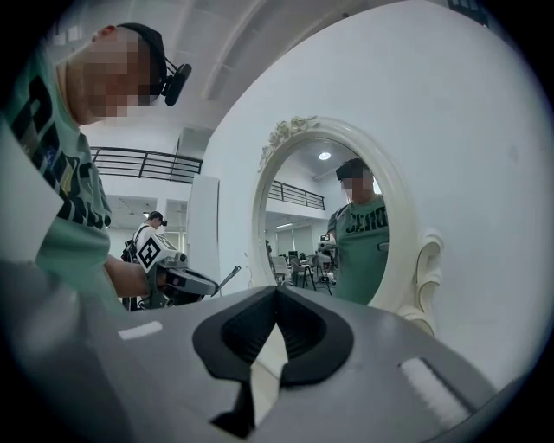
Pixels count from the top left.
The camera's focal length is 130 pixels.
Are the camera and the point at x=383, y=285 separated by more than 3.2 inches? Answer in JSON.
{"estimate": true}
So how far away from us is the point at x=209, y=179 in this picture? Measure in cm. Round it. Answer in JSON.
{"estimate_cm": 117}
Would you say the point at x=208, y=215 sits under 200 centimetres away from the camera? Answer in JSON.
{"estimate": true}
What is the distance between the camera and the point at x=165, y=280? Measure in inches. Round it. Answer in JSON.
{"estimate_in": 8}
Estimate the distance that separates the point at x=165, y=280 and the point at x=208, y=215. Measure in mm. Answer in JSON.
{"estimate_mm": 1009}
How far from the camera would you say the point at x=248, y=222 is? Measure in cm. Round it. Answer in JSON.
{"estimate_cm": 55}
